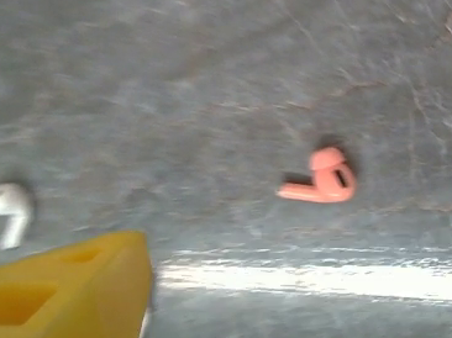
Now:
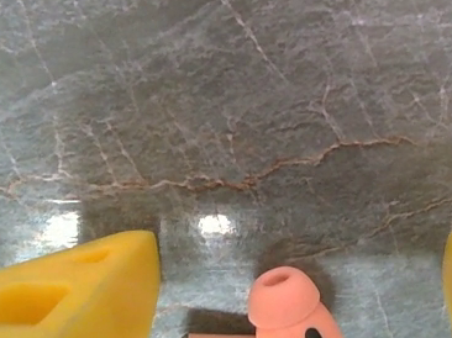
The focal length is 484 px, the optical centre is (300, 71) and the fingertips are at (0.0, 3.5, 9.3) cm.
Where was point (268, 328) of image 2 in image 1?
[317, 169]
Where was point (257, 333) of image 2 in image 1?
[313, 174]
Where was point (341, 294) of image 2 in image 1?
[359, 166]
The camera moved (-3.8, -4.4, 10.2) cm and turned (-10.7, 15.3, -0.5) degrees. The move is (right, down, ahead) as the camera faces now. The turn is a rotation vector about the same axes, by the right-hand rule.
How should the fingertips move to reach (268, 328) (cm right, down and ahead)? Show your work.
Same point in image 1: (317, 169)
Lens distortion: small
Without the rotation = (317, 169) rotated by (10.7, -15.3, 0.5) degrees = (186, 78)
Shift in y = 78 − 328 = -250 px
Pixels from centre = 78 − 71 = 7 px
Depth = (focal length × move down − pixels from centre × move ahead) / shift = (484 × (-4.4) − 7 × 10.2) / (-250) = (-2129.6 − 71.4) / (-250) = -2201 / (-250) = 8.8 cm
Right of the camera = (x − centre x) × depth / focal length = (268 − 300) × 8.8 / 484 = -0.6 cm
Down from the camera = (y − centre y) × depth / focal length = (328 − 71) × 8.8 / 484 = 4.7 cm
Offset = (right, down, depth) − fingertips = (-0.6, 4.7, 8.8) − (0.0, 3.5, 9.3) = (-0.6, 1.2, -0.5) cm
Between the fingers? yes
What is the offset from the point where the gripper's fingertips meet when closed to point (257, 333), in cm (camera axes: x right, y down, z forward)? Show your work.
Same point in image 1: (313, 174)
Lens distortion: small
Without the rotation = (313, 174) rotated by (10.7, -15.3, 0.5) degrees = (182, 83)
Shift in y = 83 − 333 = -250 px
Pixels from centre = 83 − 71 = 12 px
Depth = (focal length × move down − pixels from centre × move ahead) / shift = (484 × (-4.4) − 12 × 10.2) / (-250) = (-2129.6 − 122.4) / (-250) = -2252 / (-250) = 9.0 cm
Right of the camera = (x − centre x) × depth / focal length = (257 − 300) × 9.0 / 484 = -0.8 cm
Down from the camera = (y − centre y) × depth / focal length = (333 − 71) × 9.0 / 484 = 4.9 cm
Offset = (right, down, depth) − fingertips = (-0.8, 4.9, 9.0) − (0.0, 3.5, 9.3) = (-0.8, 1.4, -0.3) cm
Between the fingers? maybe
